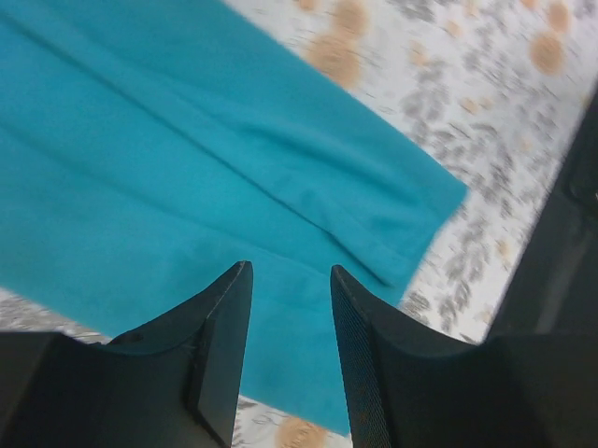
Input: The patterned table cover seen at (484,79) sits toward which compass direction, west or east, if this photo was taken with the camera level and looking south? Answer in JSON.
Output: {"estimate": "west"}
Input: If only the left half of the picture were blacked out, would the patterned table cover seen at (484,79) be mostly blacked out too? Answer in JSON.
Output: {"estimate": "no"}
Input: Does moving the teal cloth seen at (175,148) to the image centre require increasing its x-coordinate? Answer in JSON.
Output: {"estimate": "yes"}
